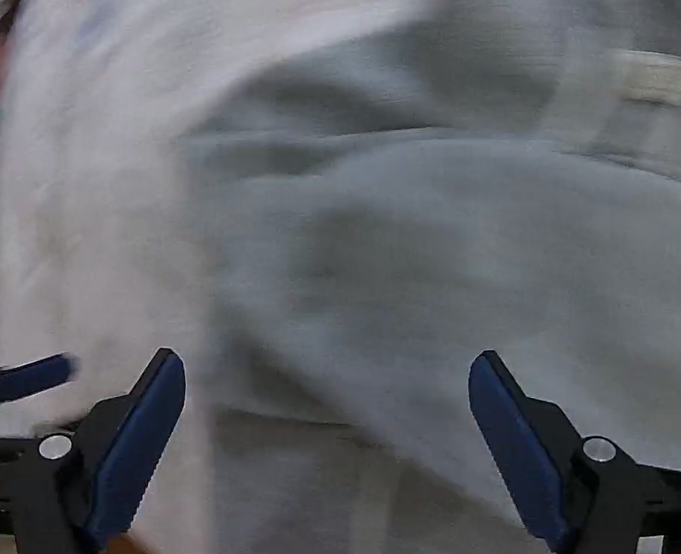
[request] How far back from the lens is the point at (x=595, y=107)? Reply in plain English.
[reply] Estimated at 177 millimeters.
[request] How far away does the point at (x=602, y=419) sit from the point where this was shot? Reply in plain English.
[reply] 179 millimeters, roughly.
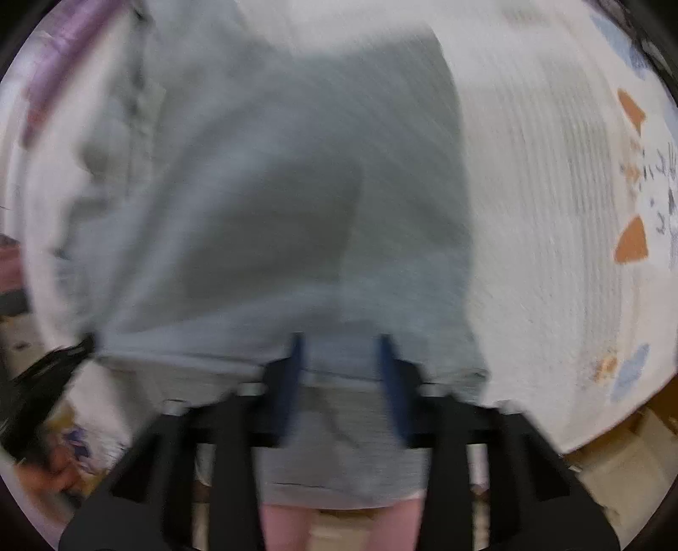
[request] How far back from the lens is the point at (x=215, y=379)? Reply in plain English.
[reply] Estimated at 132 millimeters.
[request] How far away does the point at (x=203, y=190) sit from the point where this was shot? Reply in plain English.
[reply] 111 millimeters, roughly.
